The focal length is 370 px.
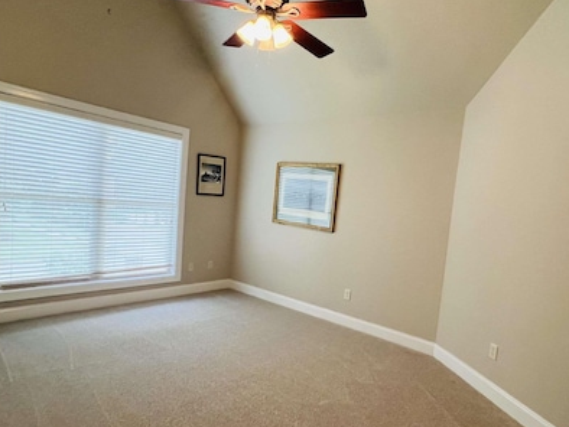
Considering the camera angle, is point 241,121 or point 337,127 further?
point 241,121

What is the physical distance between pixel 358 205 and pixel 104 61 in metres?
3.10

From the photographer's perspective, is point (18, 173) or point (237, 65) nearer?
point (18, 173)

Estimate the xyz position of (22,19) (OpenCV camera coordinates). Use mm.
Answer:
(-2306, -1709, 3688)

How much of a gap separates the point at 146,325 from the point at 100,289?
0.93 m

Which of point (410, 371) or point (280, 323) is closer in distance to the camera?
point (410, 371)

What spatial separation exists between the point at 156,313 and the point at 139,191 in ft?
5.01

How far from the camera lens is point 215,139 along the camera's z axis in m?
5.32

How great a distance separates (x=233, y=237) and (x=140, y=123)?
2.00 metres

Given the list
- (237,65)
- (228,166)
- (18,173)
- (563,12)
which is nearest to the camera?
(563,12)

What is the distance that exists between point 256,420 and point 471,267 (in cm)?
211

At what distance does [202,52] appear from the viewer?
4.91 metres

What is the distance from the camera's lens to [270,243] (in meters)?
5.16

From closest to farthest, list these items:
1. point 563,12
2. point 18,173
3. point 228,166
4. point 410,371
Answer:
point 563,12 → point 410,371 → point 18,173 → point 228,166

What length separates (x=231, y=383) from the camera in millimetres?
2745

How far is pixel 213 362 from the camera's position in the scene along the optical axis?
10.1 ft

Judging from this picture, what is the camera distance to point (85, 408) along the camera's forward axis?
7.73ft

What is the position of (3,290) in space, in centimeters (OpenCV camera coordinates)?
(-268, 77, 380)

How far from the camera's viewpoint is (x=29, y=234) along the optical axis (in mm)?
3974

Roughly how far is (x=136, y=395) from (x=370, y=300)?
8.15 feet

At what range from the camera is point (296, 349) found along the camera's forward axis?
11.2 ft

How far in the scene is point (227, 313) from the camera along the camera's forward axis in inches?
174

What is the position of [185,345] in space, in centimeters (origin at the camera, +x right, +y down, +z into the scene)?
(-89, 123, 341)
